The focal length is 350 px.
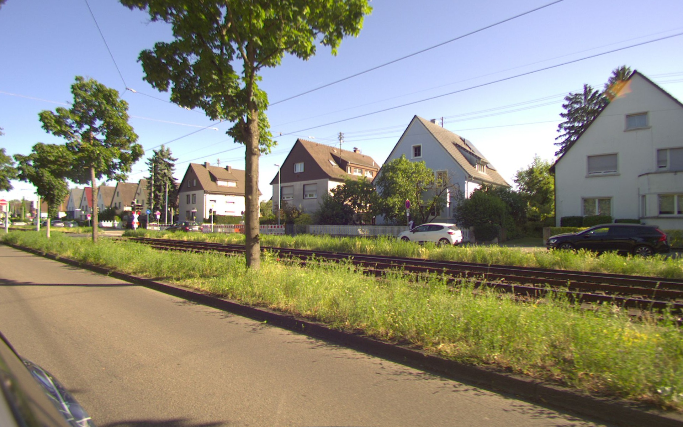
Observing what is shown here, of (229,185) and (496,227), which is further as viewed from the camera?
(229,185)

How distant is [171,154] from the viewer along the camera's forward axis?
6285cm

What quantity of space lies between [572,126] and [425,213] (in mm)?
42469

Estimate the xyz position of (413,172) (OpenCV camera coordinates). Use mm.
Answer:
(6417, -3183, 29274)

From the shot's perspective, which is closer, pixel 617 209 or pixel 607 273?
pixel 607 273

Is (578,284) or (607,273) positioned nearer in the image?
(578,284)

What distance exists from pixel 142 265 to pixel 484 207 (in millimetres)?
20514

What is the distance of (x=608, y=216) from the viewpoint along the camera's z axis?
2221 cm

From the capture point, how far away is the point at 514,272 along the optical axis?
10.6 meters

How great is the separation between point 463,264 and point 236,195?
55.5 meters

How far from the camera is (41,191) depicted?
20739 mm

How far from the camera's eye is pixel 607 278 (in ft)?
30.0

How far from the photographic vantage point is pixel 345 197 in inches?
1389

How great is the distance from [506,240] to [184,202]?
181 feet

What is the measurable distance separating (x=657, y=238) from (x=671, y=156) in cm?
1123

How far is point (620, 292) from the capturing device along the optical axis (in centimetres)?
773

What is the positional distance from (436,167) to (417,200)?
19.1 ft

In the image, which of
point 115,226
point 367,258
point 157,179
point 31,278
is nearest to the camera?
point 31,278

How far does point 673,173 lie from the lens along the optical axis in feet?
68.2

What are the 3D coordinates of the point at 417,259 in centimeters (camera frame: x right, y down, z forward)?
(309, 174, 1359)

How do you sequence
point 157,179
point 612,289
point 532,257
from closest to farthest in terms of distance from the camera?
point 612,289 < point 532,257 < point 157,179

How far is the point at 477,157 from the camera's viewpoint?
116 feet

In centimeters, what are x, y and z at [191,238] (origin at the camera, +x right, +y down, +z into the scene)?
(-1060, 191, 2607)
